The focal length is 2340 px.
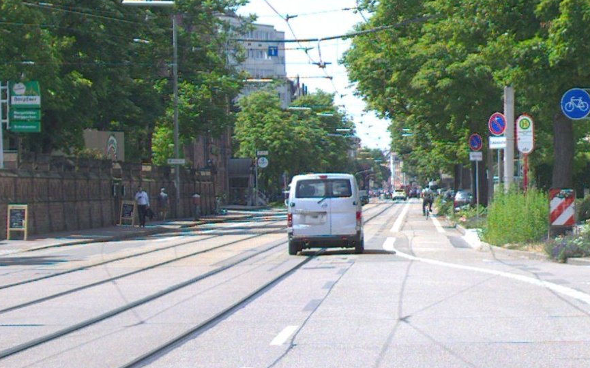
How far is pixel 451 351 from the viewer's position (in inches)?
832

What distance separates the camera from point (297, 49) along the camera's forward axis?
3018 inches

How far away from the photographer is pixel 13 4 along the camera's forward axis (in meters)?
79.7

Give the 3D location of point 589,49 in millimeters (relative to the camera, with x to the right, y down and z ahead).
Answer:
(5647, -2564, 44657)

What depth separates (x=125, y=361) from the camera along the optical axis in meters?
20.2

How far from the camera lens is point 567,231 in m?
52.4

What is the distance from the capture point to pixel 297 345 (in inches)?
868

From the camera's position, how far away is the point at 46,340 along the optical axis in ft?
76.9

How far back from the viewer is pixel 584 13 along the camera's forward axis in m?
44.7

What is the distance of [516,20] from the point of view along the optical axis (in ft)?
156
